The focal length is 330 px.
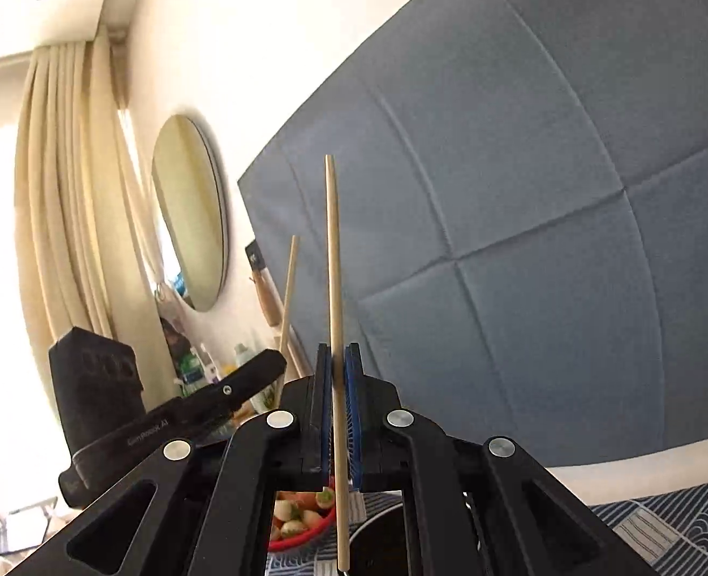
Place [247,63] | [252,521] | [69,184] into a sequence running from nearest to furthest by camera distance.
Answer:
1. [252,521]
2. [247,63]
3. [69,184]

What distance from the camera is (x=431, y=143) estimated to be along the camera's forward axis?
0.345 meters

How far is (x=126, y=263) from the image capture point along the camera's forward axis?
3.248 ft

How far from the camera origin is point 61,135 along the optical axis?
782 millimetres

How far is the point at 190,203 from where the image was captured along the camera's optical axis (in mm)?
801

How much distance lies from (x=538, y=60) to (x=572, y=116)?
0.214 ft

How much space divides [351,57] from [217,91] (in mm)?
404

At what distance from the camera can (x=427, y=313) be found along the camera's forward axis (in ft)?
1.353

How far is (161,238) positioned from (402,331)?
1.095 meters

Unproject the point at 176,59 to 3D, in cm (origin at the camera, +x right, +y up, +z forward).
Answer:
(-51.4, 67.4, 70.2)

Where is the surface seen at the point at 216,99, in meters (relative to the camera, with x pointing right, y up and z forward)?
(-0.305, 0.424, 0.613)

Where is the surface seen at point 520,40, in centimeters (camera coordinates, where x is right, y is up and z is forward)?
(17.4, 24.2, 23.2)

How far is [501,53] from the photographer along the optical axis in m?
0.252

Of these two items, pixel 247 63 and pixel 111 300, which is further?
pixel 111 300

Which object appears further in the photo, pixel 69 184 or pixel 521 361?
pixel 69 184

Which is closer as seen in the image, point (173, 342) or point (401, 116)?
point (401, 116)

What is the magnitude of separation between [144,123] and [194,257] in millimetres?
669

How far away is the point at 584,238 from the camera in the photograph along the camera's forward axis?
0.259 m

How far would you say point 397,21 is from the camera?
1.007 ft

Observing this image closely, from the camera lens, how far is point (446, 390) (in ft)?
1.397

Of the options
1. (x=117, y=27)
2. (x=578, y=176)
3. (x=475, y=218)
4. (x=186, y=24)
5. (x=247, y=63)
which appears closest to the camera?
(x=578, y=176)

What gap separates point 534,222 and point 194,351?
3.163ft

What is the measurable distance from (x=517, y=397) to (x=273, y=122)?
0.562 metres
